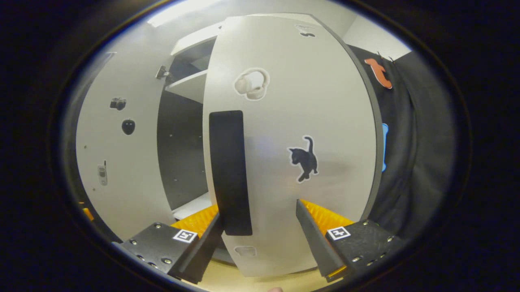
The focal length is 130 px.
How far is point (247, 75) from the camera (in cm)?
14.7
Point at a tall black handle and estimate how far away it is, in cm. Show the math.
Location: (226, 121)
Edge pixels: (212, 175), (246, 172)
Span in the image = sqrt((246 - 212)^2 + (175 - 172)^2) = 34 px
Actual span: about 3.1 cm
Depth = focal length * actual span / span in the image = 130 * 3.1 / 34 = 11.9 cm
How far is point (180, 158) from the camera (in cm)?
38.2
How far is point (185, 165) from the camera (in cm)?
40.0
